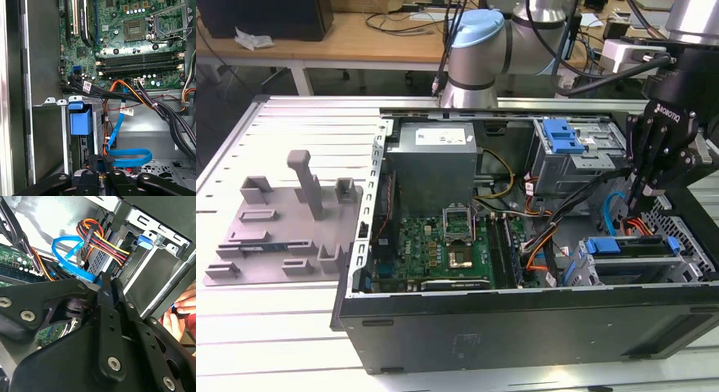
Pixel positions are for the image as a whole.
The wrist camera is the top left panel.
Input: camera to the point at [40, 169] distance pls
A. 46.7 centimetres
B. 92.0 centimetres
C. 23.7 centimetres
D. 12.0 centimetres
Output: C. 23.7 centimetres
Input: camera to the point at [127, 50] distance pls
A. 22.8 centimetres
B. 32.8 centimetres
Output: B. 32.8 centimetres
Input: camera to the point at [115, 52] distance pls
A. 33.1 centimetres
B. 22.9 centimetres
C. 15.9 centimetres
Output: A. 33.1 centimetres
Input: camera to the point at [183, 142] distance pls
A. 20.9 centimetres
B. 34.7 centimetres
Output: A. 20.9 centimetres
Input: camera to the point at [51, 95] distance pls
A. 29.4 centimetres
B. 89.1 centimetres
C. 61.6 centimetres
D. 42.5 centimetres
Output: A. 29.4 centimetres
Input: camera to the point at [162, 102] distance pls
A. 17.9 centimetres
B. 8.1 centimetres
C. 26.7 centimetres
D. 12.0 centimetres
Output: C. 26.7 centimetres
